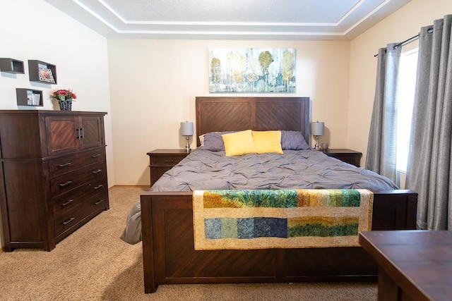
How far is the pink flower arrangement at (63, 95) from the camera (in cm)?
287.5
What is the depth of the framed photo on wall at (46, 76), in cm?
276.4
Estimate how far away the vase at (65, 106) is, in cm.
287.5
